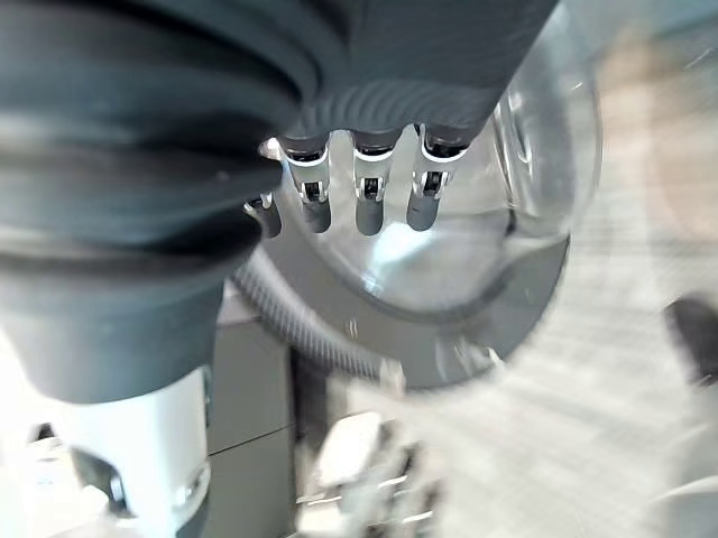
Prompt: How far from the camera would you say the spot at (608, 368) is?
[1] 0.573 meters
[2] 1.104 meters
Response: 1

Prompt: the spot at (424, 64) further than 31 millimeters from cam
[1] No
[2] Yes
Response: 2

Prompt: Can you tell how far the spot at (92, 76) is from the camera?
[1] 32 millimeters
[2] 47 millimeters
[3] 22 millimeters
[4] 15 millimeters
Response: 2

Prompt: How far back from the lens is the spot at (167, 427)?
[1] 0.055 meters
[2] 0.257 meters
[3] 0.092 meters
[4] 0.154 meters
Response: 3

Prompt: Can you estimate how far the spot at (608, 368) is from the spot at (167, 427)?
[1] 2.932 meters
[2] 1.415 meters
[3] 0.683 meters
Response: 3

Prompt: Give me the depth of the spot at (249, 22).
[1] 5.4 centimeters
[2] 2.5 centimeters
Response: 1

